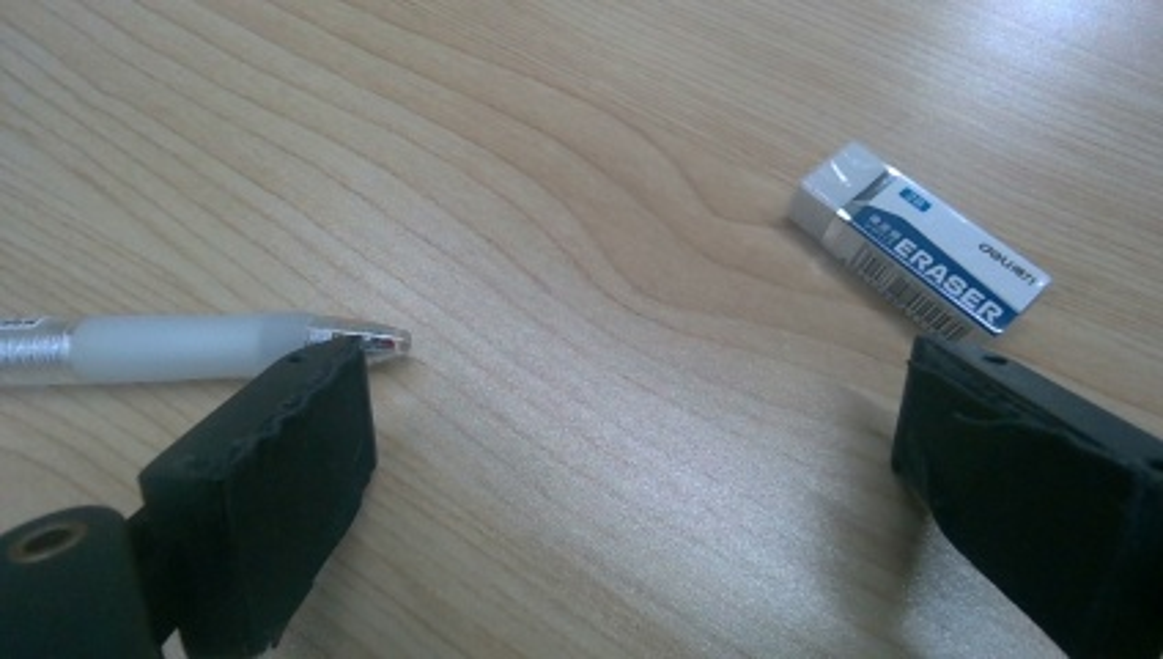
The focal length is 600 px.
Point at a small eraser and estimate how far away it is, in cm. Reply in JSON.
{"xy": [958, 281], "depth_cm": 10.4}
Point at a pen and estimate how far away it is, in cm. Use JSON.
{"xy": [100, 350], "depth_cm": 10.0}
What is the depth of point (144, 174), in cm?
13.0
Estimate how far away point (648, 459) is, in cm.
10.1
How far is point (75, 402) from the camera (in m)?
0.10
